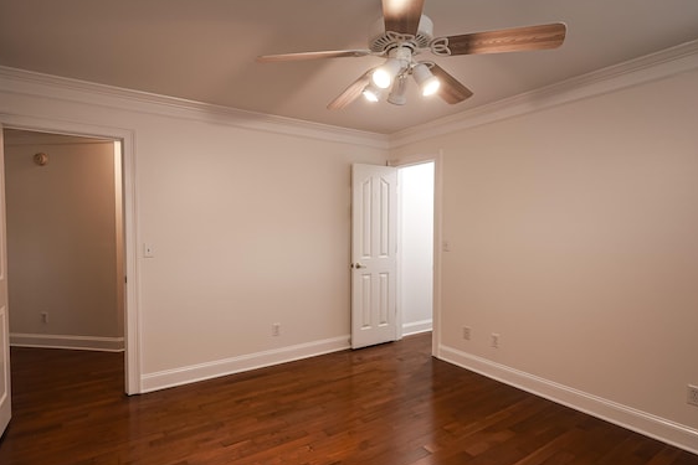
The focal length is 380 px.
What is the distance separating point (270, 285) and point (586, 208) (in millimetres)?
2765

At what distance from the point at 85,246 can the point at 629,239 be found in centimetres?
515

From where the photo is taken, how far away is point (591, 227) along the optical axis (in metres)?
2.84

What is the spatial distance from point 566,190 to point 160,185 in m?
3.25

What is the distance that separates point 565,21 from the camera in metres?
2.07

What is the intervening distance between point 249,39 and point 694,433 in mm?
3533

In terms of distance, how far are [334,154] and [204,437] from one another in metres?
2.90

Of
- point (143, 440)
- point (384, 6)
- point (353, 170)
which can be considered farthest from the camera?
point (353, 170)

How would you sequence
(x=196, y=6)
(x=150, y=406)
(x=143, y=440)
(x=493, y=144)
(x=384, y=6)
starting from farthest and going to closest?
1. (x=493, y=144)
2. (x=150, y=406)
3. (x=143, y=440)
4. (x=196, y=6)
5. (x=384, y=6)

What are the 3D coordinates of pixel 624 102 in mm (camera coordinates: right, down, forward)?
(1869, -887, 2693)

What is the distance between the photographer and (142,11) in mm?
1902

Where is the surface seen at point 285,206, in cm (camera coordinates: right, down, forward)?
(-65, -26, 385)

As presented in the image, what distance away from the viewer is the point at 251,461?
218 centimetres

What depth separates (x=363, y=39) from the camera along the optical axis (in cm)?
217

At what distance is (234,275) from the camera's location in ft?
11.6

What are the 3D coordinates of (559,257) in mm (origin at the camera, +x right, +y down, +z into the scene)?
(1631, 195, 3030)

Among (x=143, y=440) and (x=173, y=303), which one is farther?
(x=173, y=303)

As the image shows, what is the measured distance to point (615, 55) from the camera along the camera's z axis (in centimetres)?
247

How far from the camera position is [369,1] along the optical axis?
183 cm

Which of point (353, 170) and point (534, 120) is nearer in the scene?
point (534, 120)

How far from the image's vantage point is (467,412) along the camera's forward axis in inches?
111

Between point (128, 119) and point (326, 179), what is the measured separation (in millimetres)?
1896

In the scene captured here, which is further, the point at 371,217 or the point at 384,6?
the point at 371,217
